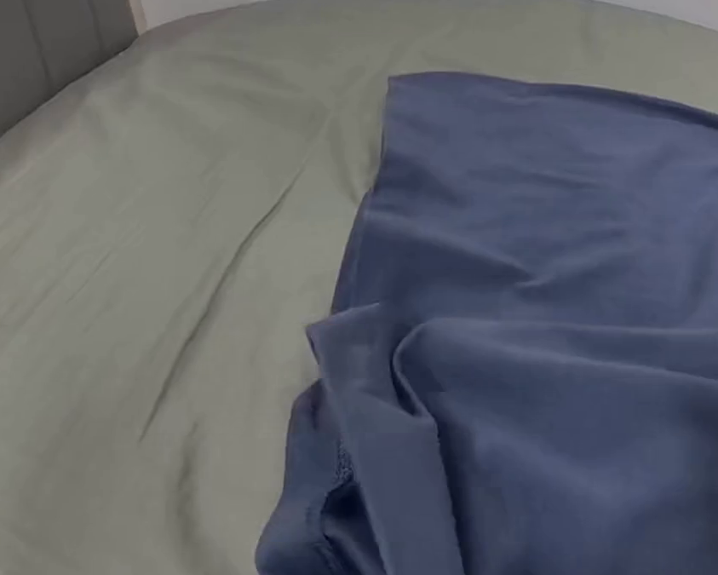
### Is the spot at pixel (353, 158) less than 10cm away from where the picture was taken? Yes or no?
no

### Work out how far the spot at pixel (618, 534) is from the camera's viewpoint.
about 11.6cm

### Quick sanity check: the spot at pixel (698, 265) more than 10cm out from the camera? Yes or no?
yes

### depth of the spot at pixel (310, 129)
about 31.2cm

### Distance between the spot at pixel (698, 265) and the spot at pixel (164, 115) please
about 40.6cm

